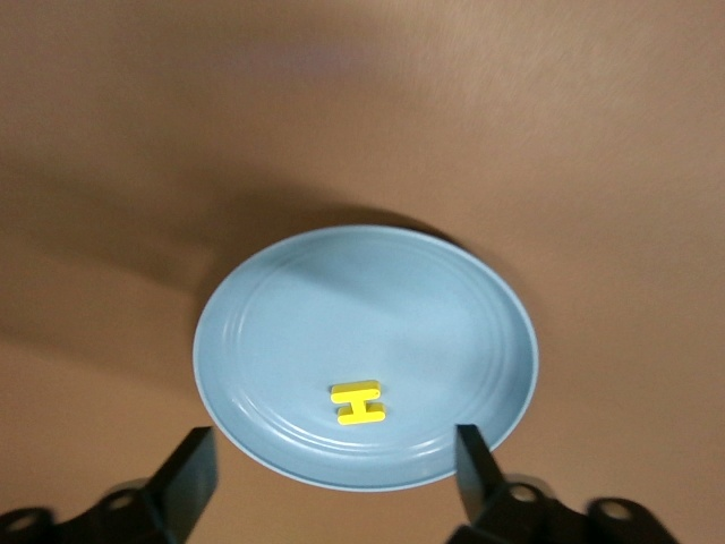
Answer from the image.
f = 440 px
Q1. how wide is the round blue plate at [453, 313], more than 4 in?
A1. Yes

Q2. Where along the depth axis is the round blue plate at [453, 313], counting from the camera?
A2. 24.9 cm

